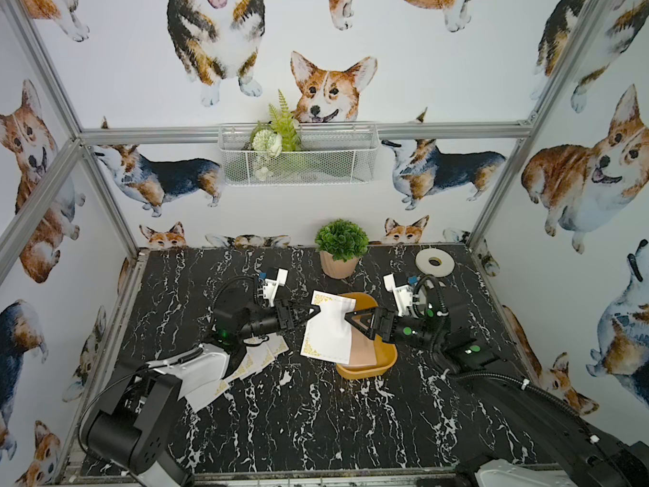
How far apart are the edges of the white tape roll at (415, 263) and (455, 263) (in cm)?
13.1
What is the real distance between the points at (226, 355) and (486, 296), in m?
0.854
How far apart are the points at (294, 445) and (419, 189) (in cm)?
81.9
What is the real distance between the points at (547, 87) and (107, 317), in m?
1.344
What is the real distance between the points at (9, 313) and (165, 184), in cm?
55.0
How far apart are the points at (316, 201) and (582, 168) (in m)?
0.665
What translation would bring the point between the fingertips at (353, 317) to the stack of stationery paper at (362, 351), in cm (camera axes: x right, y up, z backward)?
6.2, -11.3, -20.2
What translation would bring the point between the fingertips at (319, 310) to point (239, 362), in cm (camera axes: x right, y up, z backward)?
-16.5, -9.5, 7.7
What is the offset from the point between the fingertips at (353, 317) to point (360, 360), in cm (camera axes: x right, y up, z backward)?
5.2, -13.4, -17.8
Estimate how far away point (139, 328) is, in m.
1.043
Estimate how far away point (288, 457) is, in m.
0.818
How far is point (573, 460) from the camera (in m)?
0.444
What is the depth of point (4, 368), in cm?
69.5
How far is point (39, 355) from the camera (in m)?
0.784
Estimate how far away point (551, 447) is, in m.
0.477
